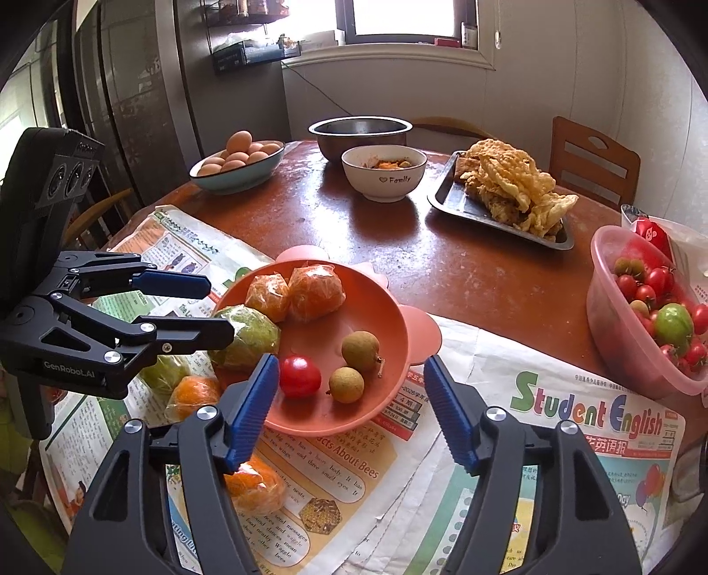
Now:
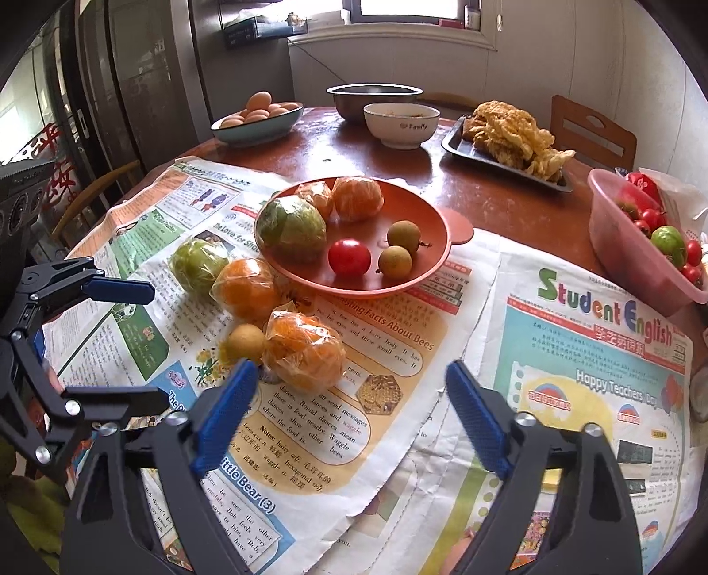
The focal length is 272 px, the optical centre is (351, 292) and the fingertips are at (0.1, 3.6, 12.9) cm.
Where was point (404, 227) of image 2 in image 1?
[359, 342]
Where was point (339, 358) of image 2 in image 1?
[273, 499]
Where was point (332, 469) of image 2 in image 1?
[276, 568]
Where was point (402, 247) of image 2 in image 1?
[353, 370]
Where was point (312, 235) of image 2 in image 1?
[259, 354]
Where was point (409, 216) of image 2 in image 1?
[371, 315]
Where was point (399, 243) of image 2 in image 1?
[351, 364]
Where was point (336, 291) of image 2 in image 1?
[280, 426]
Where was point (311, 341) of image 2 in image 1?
[246, 489]
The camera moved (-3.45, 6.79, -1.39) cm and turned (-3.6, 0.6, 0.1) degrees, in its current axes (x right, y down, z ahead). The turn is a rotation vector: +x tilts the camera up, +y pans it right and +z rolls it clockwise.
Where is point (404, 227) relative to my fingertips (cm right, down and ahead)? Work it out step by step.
In image 1: (359, 342)
Lens distortion: small
With the camera's turn undone = (359, 342) rotated by (3.6, -0.6, -0.1) degrees = (356, 324)
Disparity in y = 324 - 227 = 97 px
Pixels from centre = 324 - 292 = 32 px
Depth = (focal length × move down - pixels from centre × move ahead) / disparity = (272 × 6.79 - 32 × (-1.39)) / 97 = (1846.88 - (-44.48)) / 97 = 1891.36 / 97 = 19.5 cm
Right of the camera ≈ 4.0 cm
Down from the camera ≈ -4.8 cm
Offset = (right, down, depth) - fingertips = (4.0, -4.8, 19.5) - (0.1, 3.6, 12.9) = (3.9, -8.4, 6.6) cm
Between the fingers? no
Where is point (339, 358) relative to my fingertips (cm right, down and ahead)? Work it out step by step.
In image 1: (273, 499)
Lens distortion: too large to triangulate
Estimated depth ≈ 12.3 cm
Right of the camera = (x - centre x) × depth / focal length = (339 - 351) × 12.3 / 272 = -0.5 cm
Down from the camera = (y - centre y) × depth / focal length = (358 - 292) × 12.3 / 272 = 3.0 cm
Offset = (right, down, depth) - fingertips = (-0.5, 3.0, 12.3) - (0.1, 3.6, 12.9) = (-0.6, -0.6, -0.6) cm
Between the fingers? yes
